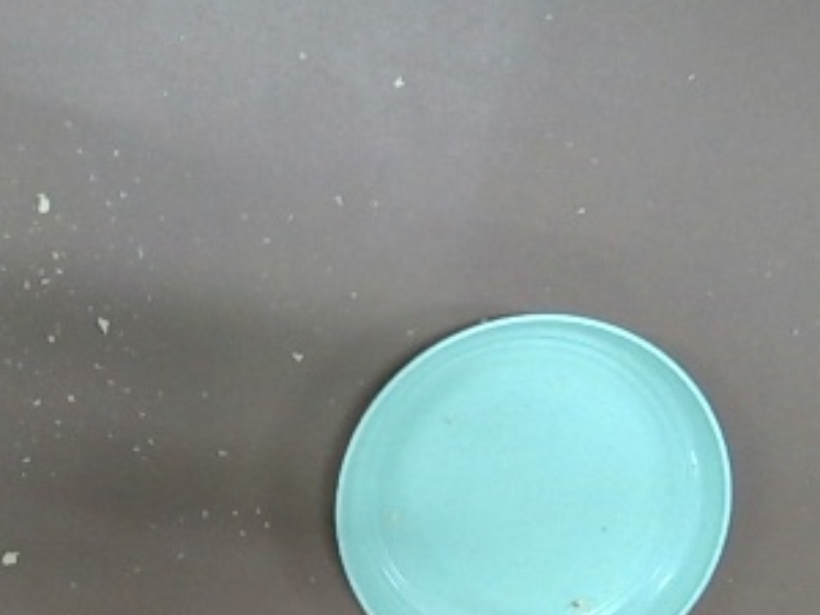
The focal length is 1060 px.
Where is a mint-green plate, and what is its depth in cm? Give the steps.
Position in the image: (531, 507)
Edge pixels: (337, 502), (731, 502)
Size in the image = 731 - 337 = 394 px
Real size ≈ 19.9 cm
Depth = focal length · real size / size in the image = 1060 · 19.9 / 394 = 53.5 cm
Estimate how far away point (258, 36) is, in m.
0.50
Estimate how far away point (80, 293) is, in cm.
52.5
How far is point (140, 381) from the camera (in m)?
0.54
